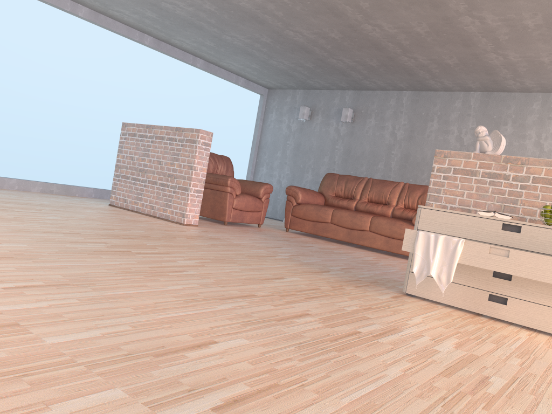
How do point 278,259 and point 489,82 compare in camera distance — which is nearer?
point 278,259

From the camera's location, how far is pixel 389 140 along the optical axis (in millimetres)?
7759

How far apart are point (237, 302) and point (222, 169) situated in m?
4.64

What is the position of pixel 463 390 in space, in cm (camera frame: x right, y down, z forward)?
(62, 61, 158)

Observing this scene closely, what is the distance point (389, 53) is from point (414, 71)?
76cm

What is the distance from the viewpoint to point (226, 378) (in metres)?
1.34

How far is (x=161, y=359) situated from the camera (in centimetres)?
140

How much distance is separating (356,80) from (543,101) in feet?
8.65

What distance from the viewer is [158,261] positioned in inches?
114

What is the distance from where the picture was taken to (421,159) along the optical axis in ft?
24.3

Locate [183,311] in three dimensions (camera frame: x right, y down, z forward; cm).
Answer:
(-37, 42, 192)

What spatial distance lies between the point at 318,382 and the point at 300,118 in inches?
299

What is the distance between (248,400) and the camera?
1228mm

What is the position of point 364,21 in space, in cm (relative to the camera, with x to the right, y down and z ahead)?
(94, -197, 508)

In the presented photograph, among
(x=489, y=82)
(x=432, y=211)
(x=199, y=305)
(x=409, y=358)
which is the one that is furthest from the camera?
(x=489, y=82)

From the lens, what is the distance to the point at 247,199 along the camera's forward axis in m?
6.24

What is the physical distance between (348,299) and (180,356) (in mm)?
1463

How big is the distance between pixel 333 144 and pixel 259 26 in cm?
305

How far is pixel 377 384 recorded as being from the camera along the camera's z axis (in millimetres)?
1494

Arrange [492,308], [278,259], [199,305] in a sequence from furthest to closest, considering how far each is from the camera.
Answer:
1. [278,259]
2. [492,308]
3. [199,305]

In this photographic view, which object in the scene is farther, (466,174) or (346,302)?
(466,174)

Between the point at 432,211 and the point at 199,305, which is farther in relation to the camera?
the point at 432,211

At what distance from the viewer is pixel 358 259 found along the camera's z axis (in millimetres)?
4834
